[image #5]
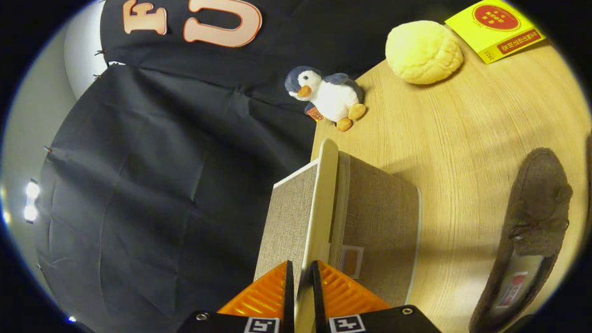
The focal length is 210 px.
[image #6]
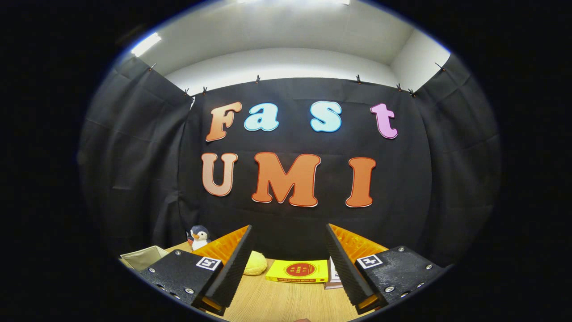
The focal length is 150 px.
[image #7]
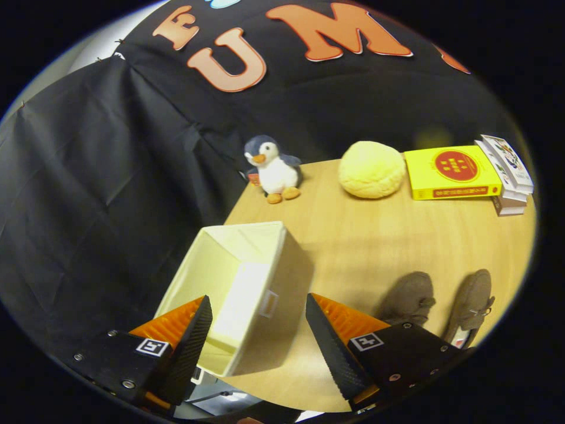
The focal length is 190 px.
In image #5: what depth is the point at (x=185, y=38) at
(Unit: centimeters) 61.5
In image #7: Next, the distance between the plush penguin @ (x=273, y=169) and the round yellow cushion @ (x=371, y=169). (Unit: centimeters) 27.3
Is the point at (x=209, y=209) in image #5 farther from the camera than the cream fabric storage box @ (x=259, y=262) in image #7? Yes.
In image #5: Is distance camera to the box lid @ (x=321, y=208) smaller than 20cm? Yes.
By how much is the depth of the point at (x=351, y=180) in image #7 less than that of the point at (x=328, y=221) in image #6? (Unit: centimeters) 29.8
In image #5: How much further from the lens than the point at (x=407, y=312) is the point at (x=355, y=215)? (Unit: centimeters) 13.9
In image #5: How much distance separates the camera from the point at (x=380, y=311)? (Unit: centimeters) 6.2
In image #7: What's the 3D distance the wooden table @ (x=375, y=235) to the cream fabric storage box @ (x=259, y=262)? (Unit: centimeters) 27.0
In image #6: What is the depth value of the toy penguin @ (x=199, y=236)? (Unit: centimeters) 54.4
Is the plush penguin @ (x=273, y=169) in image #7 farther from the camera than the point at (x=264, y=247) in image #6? No.
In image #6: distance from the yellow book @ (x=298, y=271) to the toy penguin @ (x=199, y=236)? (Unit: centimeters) 50.3
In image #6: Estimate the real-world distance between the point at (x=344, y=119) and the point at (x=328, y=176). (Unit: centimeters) 42.0
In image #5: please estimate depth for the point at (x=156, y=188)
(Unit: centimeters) 72.8
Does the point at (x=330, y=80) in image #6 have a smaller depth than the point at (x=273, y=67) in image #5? No.
